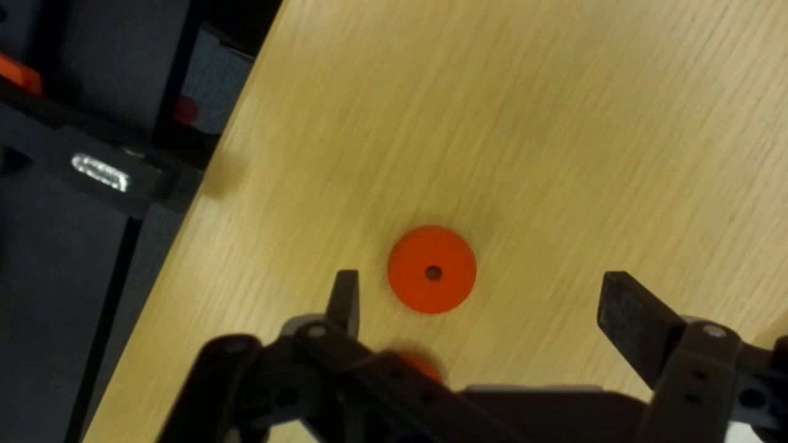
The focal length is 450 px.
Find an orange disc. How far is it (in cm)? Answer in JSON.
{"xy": [431, 259], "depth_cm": 18.7}
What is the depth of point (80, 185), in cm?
14.9
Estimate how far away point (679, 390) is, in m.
0.09
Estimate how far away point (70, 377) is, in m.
0.21
